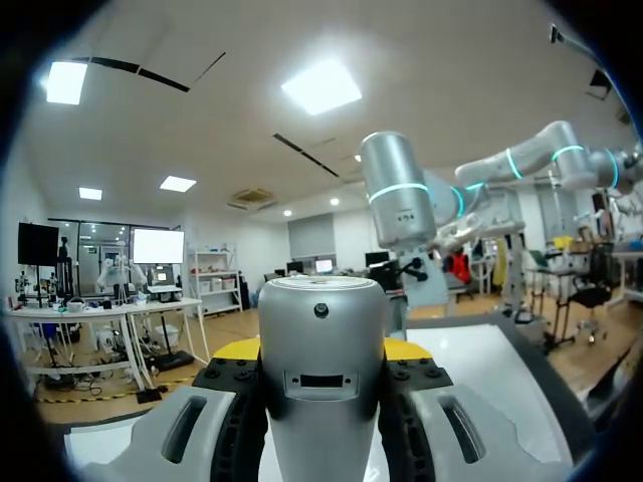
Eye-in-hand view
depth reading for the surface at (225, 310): 4.6m
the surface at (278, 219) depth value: 5.7m
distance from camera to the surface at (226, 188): 3.7m
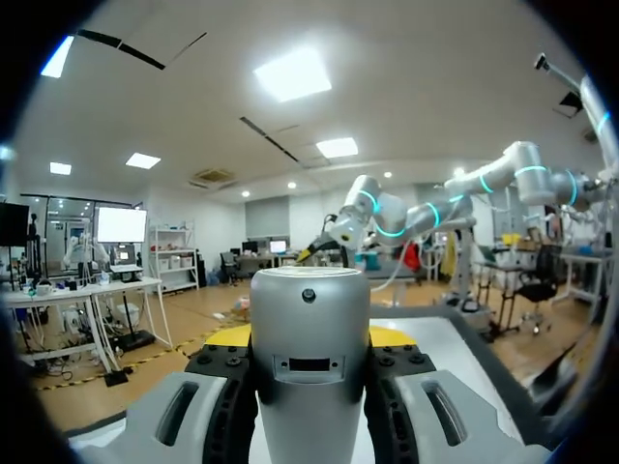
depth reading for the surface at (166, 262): 3.7m
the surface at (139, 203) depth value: 3.7m
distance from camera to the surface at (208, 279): 4.8m
